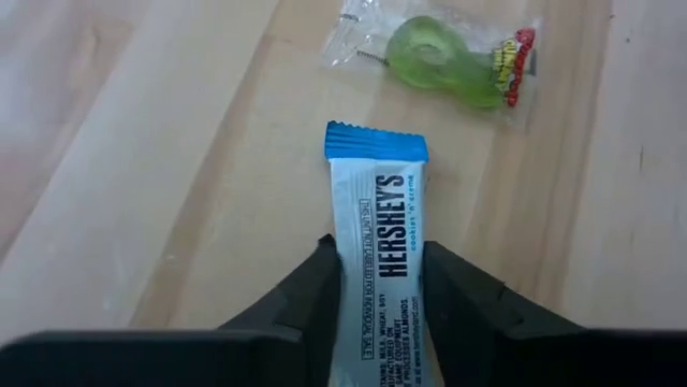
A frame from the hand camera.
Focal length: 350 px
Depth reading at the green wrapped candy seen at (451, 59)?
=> The green wrapped candy seen at (451, 59) sits about 11.1 cm away.
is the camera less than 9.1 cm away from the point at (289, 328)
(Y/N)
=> Y
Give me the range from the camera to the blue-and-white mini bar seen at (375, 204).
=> I'd say 9.3 cm.
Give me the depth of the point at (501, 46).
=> 11.2 cm or so.
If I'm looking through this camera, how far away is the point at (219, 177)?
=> Its depth is about 10.4 cm.
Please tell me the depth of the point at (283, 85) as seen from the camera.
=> 10.9 cm, roughly.
